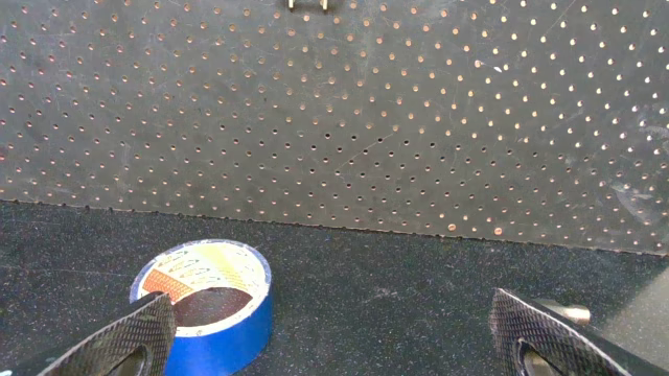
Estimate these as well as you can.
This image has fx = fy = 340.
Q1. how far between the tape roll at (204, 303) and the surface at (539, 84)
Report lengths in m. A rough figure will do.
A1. 0.35

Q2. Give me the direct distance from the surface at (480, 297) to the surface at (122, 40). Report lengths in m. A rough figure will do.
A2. 0.40

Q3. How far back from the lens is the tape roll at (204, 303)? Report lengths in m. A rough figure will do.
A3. 0.28

